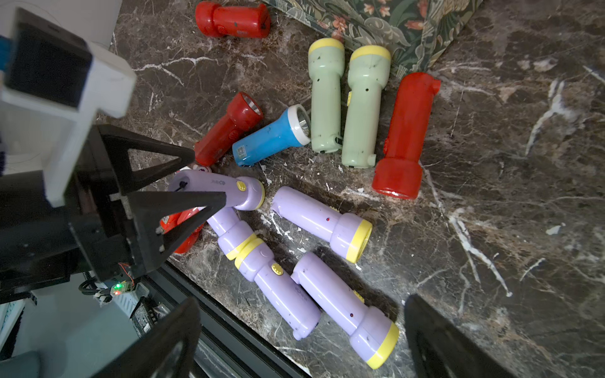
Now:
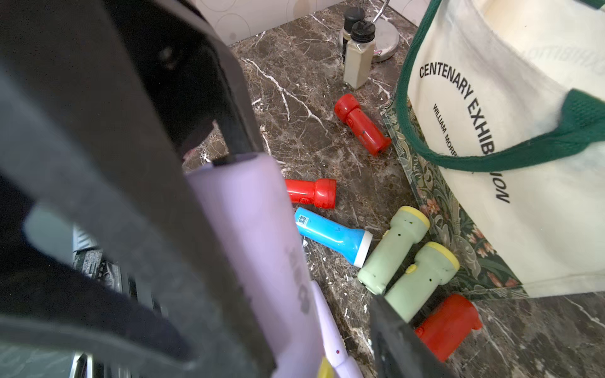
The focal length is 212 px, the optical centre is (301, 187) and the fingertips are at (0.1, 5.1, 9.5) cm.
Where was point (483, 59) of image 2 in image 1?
out of view
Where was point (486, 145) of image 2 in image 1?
out of view
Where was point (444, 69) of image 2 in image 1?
out of view
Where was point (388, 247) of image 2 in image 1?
[319, 101]
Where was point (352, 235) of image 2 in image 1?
[281, 122]
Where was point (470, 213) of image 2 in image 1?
out of view
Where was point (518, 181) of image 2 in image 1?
out of view
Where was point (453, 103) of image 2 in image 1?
out of view
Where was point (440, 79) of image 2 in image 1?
out of view
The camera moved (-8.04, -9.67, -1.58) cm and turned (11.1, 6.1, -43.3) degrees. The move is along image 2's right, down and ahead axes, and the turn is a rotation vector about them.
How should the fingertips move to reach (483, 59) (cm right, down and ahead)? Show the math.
In image 1: out of view, so can't triangulate
Depth ≈ 17.1 cm
Right of the camera ≈ 14.8 cm
Down from the camera ≈ -9.7 cm
From the fingertips = (right, down, depth) − fingertips = (14.8, -9.7, 17.1) − (0.1, 5.1, 9.5) = (14.7, -14.8, 7.6) cm
Between the fingers? no
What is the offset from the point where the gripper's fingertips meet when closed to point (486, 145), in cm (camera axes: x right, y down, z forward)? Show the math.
In image 1: out of view, so can't triangulate
Depth ≈ 18.8 cm
Right of the camera ≈ 16.5 cm
Down from the camera ≈ -3.5 cm
From the fingertips = (right, down, depth) − fingertips = (16.5, -3.5, 18.8) − (0.1, 5.1, 9.5) = (16.4, -8.6, 9.3) cm
Between the fingers? no
